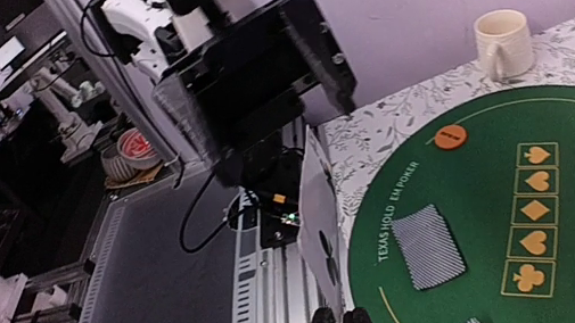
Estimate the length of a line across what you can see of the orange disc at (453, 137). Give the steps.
Physical span ≈ 4.7 cm
Edge pixels: (435, 137), (466, 137)
Apparent span = 466 − 435 = 31 px
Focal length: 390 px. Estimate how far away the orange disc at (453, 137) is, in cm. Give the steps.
Depth = focal length × physical span / apparent span = 390 × 4.7 / 31 = 59.1 cm
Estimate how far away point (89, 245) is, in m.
0.742
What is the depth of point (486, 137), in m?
0.539
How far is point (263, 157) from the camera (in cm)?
52.9
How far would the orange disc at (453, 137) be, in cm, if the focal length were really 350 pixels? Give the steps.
Depth = focal length × physical span / apparent span = 350 × 4.7 / 31 = 53.1 cm
